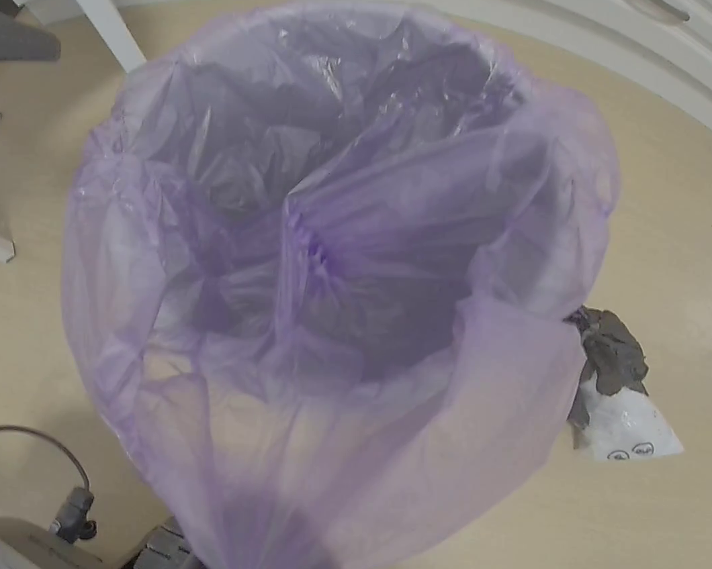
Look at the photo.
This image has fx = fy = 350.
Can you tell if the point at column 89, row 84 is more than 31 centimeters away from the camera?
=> Yes.
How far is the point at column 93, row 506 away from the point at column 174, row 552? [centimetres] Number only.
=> 20.1
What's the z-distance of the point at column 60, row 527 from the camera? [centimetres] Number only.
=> 19.1
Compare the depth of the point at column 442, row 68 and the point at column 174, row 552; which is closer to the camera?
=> point at column 442, row 68
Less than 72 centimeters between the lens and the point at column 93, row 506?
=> Yes.
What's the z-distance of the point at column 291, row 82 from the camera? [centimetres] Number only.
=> 18.5
